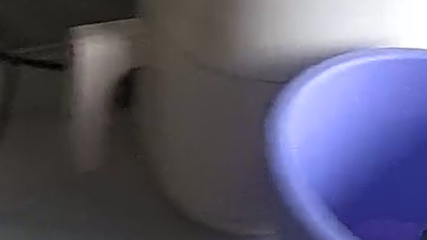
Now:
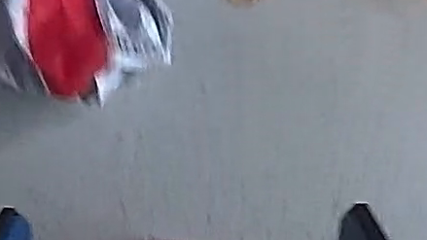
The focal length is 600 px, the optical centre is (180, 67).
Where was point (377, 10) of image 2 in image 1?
out of view
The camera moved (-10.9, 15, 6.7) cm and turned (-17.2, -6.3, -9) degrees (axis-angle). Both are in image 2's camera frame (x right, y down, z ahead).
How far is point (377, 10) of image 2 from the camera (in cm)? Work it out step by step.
Same point in image 1: out of view, so can't triangulate
Depth by eye ~ 23.3 cm
